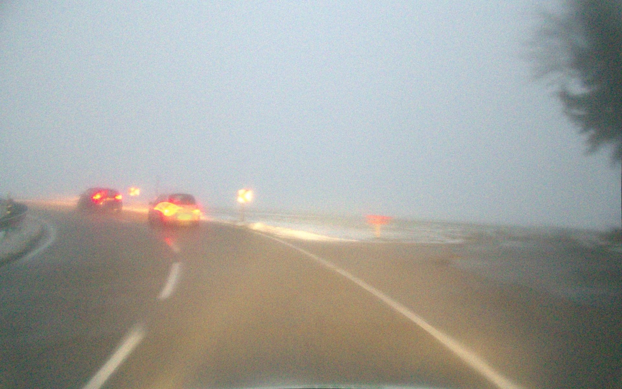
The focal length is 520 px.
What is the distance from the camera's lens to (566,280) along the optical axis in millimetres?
10076

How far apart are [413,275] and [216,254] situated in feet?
17.8

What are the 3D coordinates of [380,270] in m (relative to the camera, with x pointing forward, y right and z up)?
(10.80, 1.33, -1.56)

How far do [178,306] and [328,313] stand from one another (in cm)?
215

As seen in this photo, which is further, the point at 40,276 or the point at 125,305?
the point at 40,276

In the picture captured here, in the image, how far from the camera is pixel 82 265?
1164cm

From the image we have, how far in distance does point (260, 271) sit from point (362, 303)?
141 inches

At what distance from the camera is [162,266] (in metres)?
11.5

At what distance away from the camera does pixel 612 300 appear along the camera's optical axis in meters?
8.07

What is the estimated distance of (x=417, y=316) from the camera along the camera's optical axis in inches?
269

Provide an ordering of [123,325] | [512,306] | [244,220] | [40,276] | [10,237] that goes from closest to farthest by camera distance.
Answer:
[123,325]
[512,306]
[40,276]
[10,237]
[244,220]

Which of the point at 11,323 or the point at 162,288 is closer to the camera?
the point at 11,323

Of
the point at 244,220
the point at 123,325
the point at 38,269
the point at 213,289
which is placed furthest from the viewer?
the point at 244,220

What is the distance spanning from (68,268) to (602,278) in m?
11.0

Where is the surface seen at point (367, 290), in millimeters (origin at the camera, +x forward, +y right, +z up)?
(8669, 851, -1568)

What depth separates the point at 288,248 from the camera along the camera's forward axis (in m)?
14.9

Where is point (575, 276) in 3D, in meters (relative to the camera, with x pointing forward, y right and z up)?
(10.51, 5.22, -1.64)

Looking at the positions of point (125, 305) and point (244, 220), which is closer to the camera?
point (125, 305)

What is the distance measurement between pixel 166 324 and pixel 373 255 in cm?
784

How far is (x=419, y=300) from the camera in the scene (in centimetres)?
785

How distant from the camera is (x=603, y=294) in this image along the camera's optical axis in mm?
8537

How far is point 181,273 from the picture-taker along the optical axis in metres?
10.4

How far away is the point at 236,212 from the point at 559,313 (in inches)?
760
